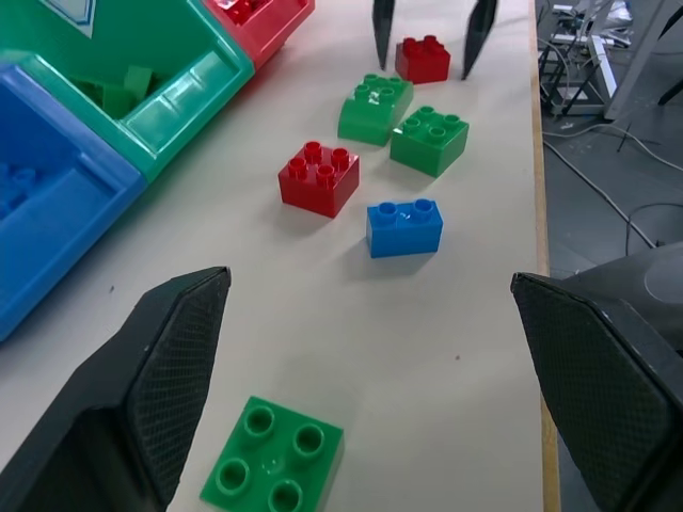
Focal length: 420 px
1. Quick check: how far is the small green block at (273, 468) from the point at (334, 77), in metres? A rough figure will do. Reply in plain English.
That's roughly 0.28 metres.
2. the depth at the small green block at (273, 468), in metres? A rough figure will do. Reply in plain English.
The small green block at (273, 468) sits about 0.12 metres away.
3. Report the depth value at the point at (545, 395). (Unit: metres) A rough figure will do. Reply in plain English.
Maybe 0.09 metres.
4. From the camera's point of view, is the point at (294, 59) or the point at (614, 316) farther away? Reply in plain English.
Farther: the point at (294, 59)
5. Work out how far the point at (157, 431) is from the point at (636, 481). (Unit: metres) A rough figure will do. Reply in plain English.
approx 0.07 metres
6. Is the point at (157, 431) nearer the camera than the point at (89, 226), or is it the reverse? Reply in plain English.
The point at (157, 431) is in front.
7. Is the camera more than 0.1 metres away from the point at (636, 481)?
no
